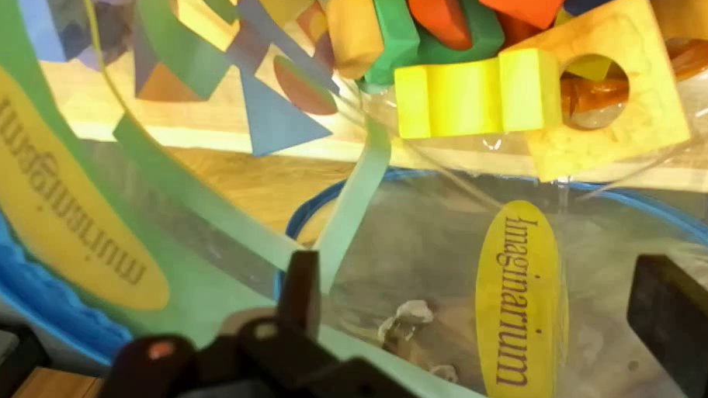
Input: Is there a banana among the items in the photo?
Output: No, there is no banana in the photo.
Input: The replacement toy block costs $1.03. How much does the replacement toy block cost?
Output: $1.03
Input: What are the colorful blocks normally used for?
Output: Building and playing
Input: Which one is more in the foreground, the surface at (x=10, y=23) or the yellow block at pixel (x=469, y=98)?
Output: surface at (x=10, y=23)
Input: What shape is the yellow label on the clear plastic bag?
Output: The yellow label is an oval.
